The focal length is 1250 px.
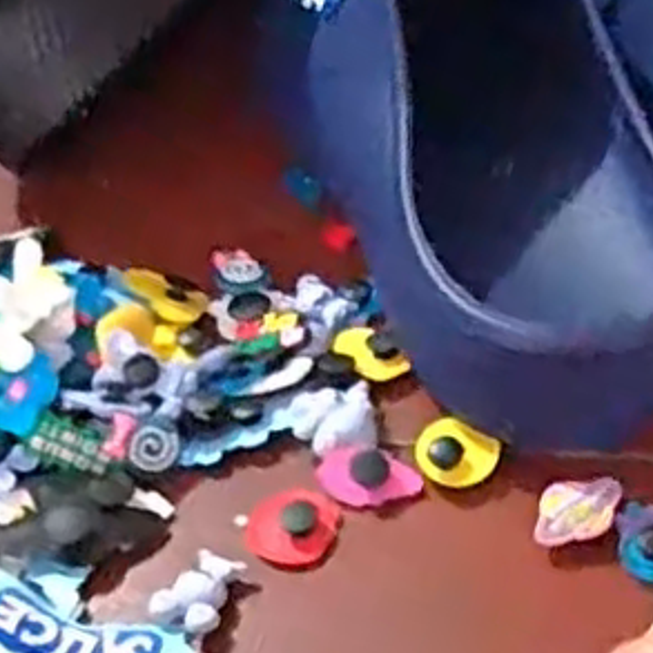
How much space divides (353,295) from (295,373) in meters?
0.041

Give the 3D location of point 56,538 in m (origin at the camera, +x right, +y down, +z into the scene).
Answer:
(-0.076, 0.060, 0.361)

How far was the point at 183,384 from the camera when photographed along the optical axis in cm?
39.4

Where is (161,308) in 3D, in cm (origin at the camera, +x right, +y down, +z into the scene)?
(-5.4, -0.5, 42.7)

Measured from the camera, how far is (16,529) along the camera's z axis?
364 mm

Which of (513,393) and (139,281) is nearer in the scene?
(513,393)

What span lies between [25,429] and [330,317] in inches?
4.10

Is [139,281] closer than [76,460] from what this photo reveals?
No

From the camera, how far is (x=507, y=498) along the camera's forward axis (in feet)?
1.180

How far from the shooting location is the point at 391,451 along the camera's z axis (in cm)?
37.9

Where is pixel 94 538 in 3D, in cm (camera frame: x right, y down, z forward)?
(-6.6, 6.1, 36.2)

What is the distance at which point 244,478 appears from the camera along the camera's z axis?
38.1cm

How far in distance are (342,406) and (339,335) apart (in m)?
0.037

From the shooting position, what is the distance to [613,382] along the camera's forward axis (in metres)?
0.358

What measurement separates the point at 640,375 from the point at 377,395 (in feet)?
0.271

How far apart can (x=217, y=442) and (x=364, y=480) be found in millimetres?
50

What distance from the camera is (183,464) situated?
381 millimetres

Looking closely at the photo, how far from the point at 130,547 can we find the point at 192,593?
0.032 metres

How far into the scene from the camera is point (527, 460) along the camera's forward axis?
14.23 inches

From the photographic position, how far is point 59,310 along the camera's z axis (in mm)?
397
